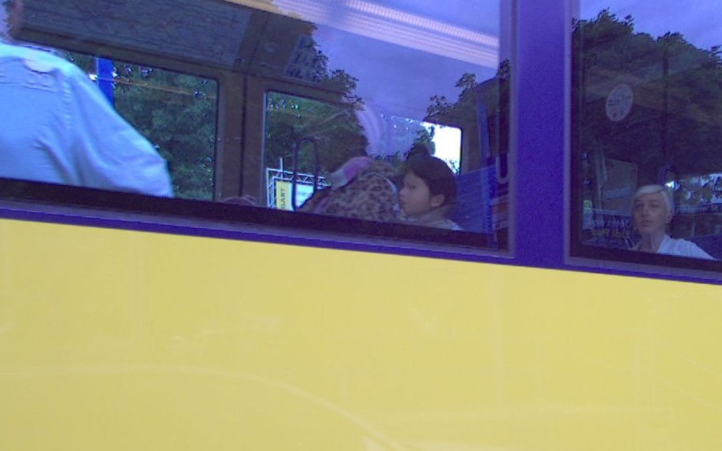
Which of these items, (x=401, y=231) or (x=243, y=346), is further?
(x=401, y=231)

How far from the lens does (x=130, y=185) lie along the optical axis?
167cm

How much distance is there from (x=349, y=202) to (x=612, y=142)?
841mm

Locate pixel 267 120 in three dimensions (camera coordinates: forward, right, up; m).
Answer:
(1.74, -0.20, 0.21)

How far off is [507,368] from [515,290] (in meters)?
0.21

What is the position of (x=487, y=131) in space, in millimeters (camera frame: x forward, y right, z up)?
(2145, 347, 243)

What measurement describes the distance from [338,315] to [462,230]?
0.59 meters

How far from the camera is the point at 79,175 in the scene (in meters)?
1.64

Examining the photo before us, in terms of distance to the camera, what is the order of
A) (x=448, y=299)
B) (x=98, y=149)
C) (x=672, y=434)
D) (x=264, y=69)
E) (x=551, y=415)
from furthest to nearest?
(x=672, y=434)
(x=551, y=415)
(x=448, y=299)
(x=264, y=69)
(x=98, y=149)

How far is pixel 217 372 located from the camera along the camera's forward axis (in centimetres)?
173

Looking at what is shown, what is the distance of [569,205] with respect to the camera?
2135mm

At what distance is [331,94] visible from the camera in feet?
8.46

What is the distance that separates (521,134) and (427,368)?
2.27 feet

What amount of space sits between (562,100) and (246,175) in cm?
266

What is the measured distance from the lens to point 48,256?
1.47 metres

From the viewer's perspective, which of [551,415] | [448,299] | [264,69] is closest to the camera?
[264,69]

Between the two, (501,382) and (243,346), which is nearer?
(243,346)

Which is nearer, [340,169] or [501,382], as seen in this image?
[501,382]

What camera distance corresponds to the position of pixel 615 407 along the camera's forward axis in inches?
90.5

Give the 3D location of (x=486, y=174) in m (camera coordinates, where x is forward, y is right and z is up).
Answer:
(2.18, 0.35, 0.13)

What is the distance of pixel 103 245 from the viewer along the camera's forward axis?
1546 mm

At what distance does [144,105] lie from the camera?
1698mm

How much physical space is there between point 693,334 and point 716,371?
0.17 m
